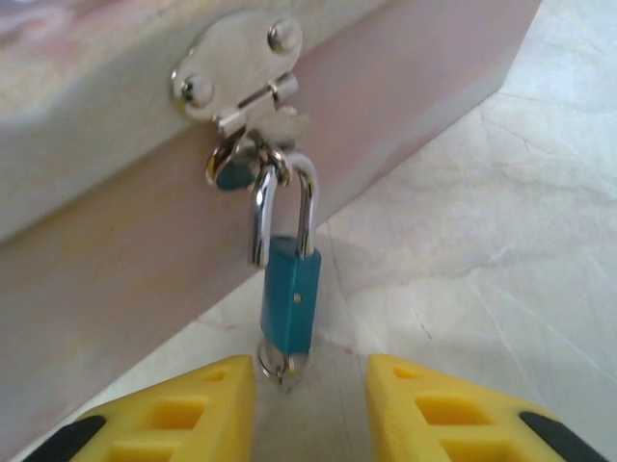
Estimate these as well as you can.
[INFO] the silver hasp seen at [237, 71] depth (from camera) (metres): 0.06
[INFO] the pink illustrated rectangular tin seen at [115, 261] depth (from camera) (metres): 0.08
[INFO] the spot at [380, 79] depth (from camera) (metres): 0.09
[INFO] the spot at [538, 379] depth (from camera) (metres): 0.10
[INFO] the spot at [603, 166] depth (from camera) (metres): 0.13
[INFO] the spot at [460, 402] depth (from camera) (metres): 0.07
